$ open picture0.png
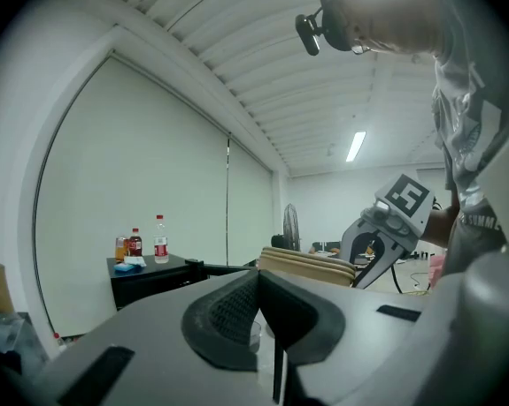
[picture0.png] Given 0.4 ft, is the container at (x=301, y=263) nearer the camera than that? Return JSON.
{"result": false}

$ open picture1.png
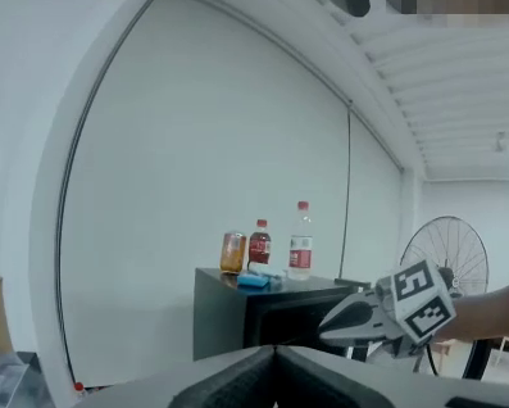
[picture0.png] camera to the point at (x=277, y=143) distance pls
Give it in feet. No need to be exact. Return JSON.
{"result_ft": 9}

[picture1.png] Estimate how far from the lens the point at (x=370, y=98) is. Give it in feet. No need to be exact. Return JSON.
{"result_ft": 6}

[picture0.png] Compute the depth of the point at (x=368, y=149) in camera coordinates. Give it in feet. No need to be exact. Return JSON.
{"result_ft": 8}

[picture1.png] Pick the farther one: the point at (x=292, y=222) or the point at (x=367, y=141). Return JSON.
{"result": "point at (x=367, y=141)"}

